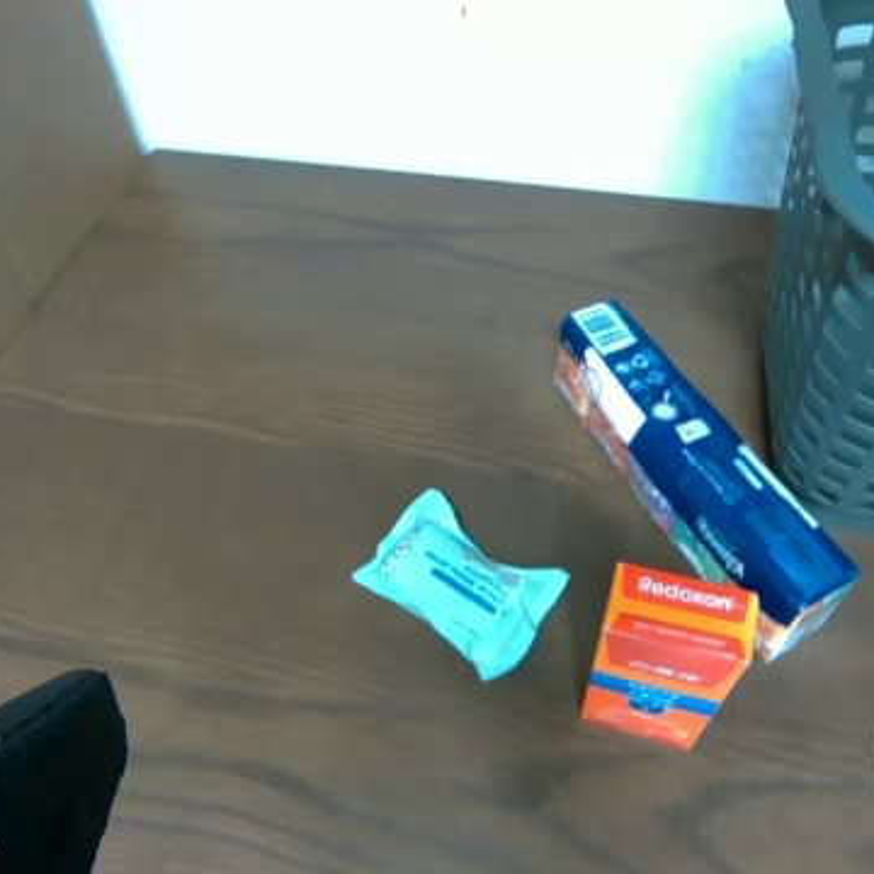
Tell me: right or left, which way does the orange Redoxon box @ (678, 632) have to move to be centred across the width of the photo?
Left.
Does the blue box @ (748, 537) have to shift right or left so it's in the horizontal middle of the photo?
Left.
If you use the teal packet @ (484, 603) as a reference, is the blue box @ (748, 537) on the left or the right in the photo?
Right.
